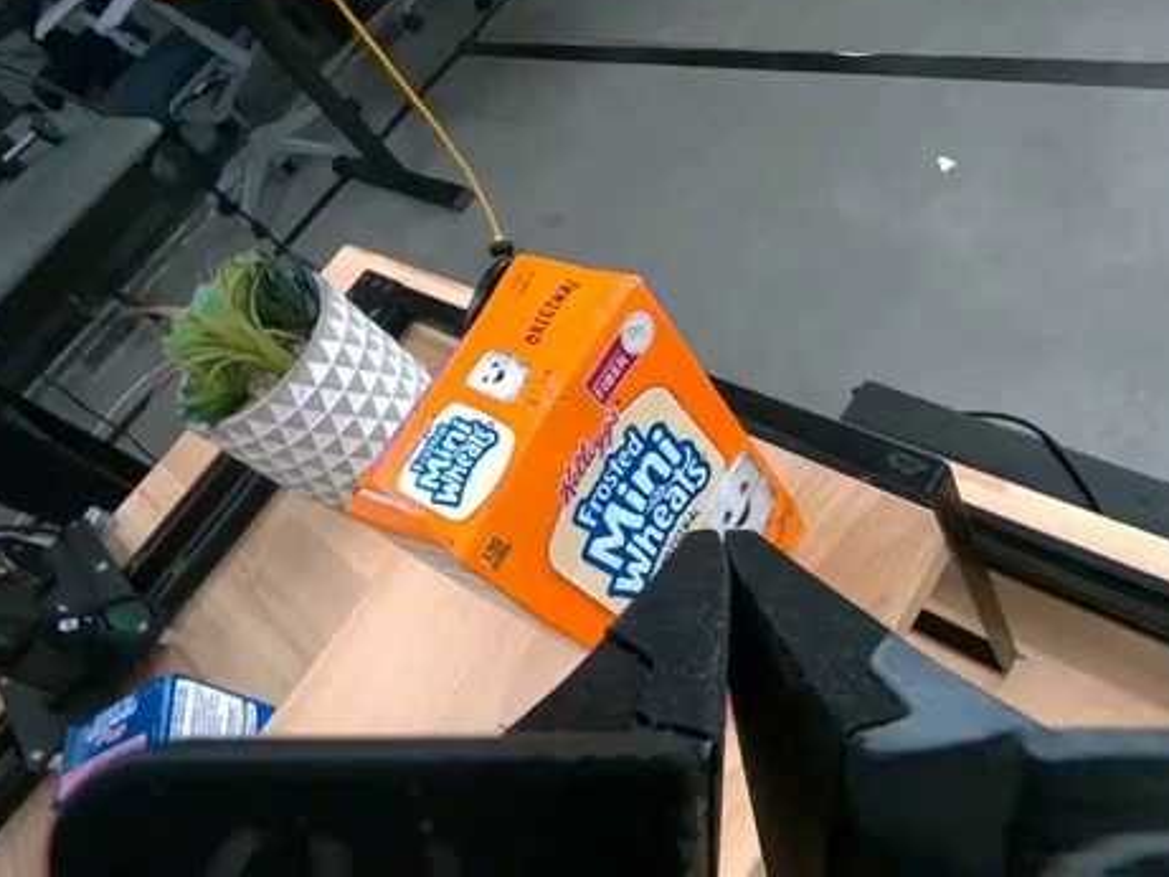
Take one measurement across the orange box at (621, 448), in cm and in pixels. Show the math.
Physical size: about 6.4 cm
Opposite edges: (517, 601), (688, 352)
Size in the image = sqrt((688 - 517)^2 + (601 - 352)^2) = 302 px
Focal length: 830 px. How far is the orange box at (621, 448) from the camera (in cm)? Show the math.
Depth = focal length * physical size / size in the image = 830 * 6.4 / 302 = 17.6 cm
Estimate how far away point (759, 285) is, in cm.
174.3
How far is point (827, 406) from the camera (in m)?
1.500
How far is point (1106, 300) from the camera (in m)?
1.365
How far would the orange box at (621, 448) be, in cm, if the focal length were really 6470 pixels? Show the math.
Depth = focal length * physical size / size in the image = 6470 * 6.4 / 302 = 137.1 cm
